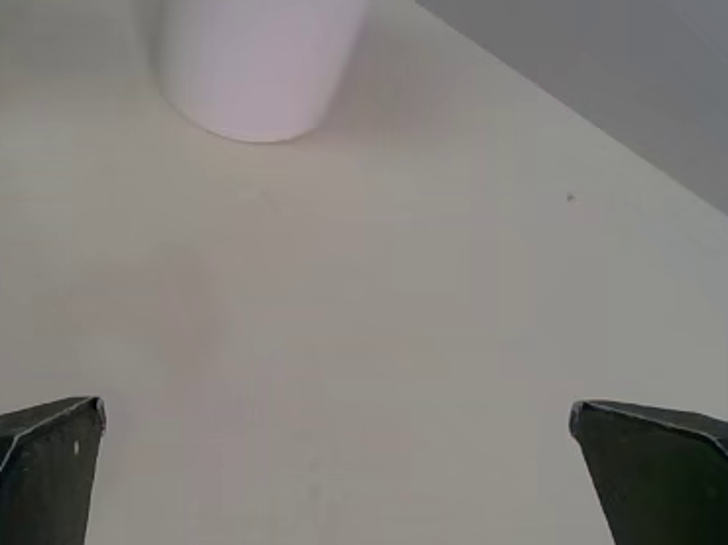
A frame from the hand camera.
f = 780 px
> Tell me how far into the scene pixel (x=146, y=52) sits, measured from the camera.
Roughly 341 mm from the viewpoint.
> Pick the nearer of pixel (x=449, y=40) and pixel (x=272, y=48).
That would be pixel (x=272, y=48).
> Depth ordering question: pixel (x=660, y=160) in front of pixel (x=209, y=284) relative to the camera?
No
